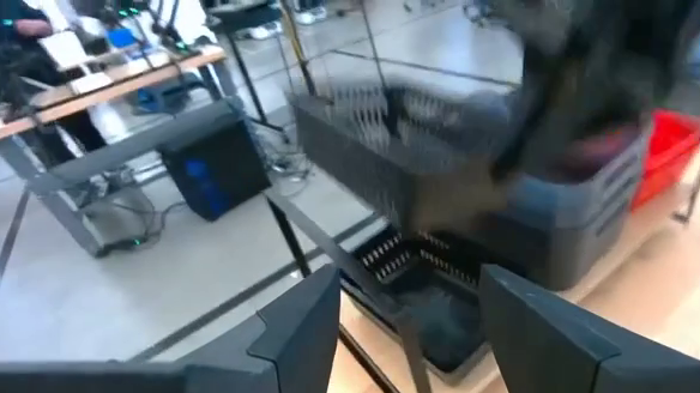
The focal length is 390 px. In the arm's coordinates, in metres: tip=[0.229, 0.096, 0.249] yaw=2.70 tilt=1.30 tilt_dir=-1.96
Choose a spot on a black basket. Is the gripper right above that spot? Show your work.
Black basket: at (424, 267)
Spot straight below the gripper: below the image
Offset right in the image ≈ 0.005 m
Offset up in the image ≈ 0.245 m
Image right, in the arm's axes = (cos(yaw), sin(yaw)) = (cos(2.70), sin(2.70)) = (-0.904, 0.427)
Image up, in the arm's axes = (-sin(yaw), cos(yaw)) = (-0.427, -0.904)
Move = offset right × image right + offset up × image up = 0.005 × (-0.904, 0.427) + 0.245 × (-0.427, -0.904) = (-0.109, -0.219) m
Goal = tip + move = (0.229, 0.096) + (-0.109, -0.219) = (0.120, -0.123) m
Length of the move = √((-0.109)² + (-0.219)²) = 0.245 m
Lined up (within 0.02 m)? 0.245 ≥ 0.02, so no
